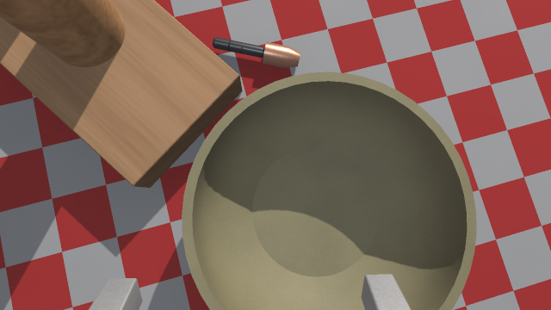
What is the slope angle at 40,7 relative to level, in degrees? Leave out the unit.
90

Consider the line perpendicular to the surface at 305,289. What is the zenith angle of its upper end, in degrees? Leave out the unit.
33

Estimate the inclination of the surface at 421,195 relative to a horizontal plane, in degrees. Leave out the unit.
53

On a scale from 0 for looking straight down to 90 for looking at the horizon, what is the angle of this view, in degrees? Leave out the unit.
8

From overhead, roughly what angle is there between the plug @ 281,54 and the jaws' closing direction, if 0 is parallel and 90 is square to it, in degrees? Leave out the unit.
11

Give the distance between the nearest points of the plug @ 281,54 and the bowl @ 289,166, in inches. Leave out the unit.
1

